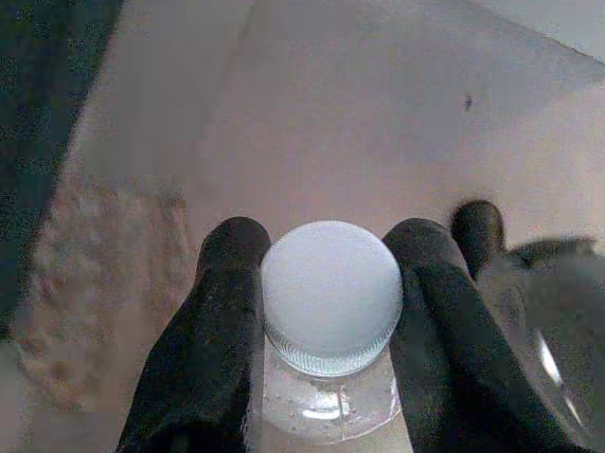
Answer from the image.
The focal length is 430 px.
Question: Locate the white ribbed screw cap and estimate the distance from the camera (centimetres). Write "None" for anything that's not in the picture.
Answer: (331, 311), 8.1 cm

